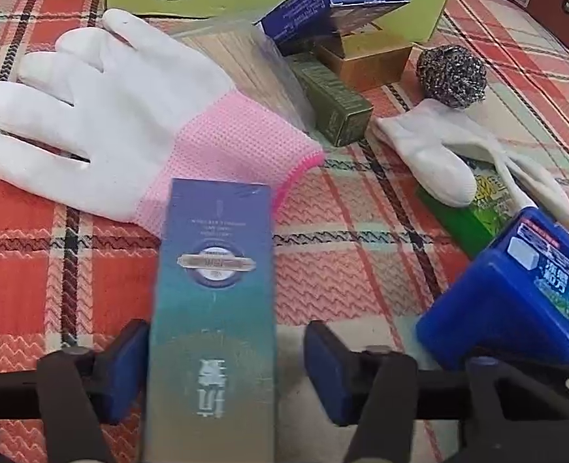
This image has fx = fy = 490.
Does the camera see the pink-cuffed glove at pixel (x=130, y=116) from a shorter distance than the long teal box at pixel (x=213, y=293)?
No.
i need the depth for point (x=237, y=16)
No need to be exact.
About 0.31 metres.
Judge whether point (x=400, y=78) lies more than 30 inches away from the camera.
No.
